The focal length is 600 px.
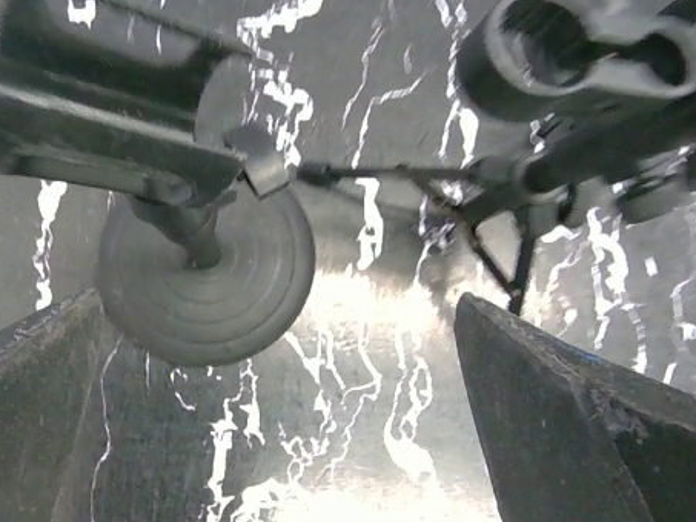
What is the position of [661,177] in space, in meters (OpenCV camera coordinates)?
(0.098, -0.027, 0.199)

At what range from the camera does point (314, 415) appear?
32.5 cm

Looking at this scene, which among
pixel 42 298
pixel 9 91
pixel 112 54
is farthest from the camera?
pixel 42 298

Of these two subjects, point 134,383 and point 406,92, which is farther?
point 406,92

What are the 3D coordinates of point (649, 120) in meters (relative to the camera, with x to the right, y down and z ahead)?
(0.083, -0.039, 0.172)

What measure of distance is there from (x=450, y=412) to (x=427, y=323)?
4.9 centimetres

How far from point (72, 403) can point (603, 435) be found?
0.338ft

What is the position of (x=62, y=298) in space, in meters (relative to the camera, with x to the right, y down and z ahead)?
(-0.153, 0.020, 0.309)

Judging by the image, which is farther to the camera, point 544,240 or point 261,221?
point 544,240

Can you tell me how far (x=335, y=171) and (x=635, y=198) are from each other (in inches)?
6.41

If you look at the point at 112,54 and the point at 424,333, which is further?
the point at 424,333

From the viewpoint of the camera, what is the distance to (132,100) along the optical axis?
0.432 feet

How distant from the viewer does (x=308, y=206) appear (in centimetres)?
34.0

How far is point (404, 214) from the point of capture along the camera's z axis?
0.35 metres

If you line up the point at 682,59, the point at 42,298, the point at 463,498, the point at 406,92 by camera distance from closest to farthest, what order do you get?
the point at 682,59, the point at 42,298, the point at 463,498, the point at 406,92

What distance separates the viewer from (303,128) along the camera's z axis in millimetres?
346

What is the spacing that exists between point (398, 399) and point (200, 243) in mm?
144

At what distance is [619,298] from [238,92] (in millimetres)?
251

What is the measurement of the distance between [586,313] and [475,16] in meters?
0.19

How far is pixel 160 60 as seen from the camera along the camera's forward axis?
128 mm

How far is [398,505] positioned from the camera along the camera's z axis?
0.33 meters

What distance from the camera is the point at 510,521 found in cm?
12.0

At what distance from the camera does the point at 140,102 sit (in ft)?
0.44
